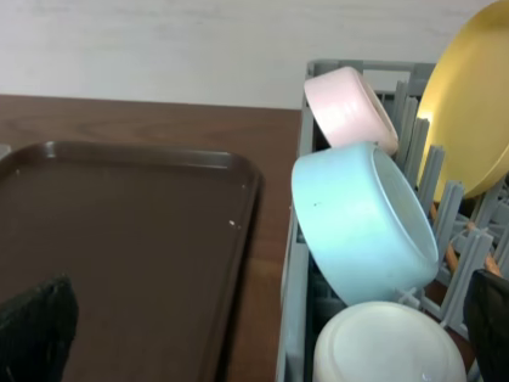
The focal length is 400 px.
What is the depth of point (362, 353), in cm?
15.3
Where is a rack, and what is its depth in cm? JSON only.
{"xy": [294, 330], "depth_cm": 16.7}
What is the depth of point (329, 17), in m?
0.542
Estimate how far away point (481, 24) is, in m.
0.370
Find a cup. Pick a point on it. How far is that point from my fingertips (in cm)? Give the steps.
Where the fingertips would meet: pixel (261, 308), depth ~ 9.5 cm
Cup: pixel (382, 348), depth ~ 15.4 cm
Ahead = object depth - fingertip depth = 15.4 - 9.5 = 5.9 cm
Right of the fingertips ~ 4.7 cm
Down from the fingertips ~ 3.8 cm
Distance = sqrt(ahead**2 + right**2 + down**2) = sqrt(5.9**2 + 4.7**2 + 3.8**2) = 8.4 cm
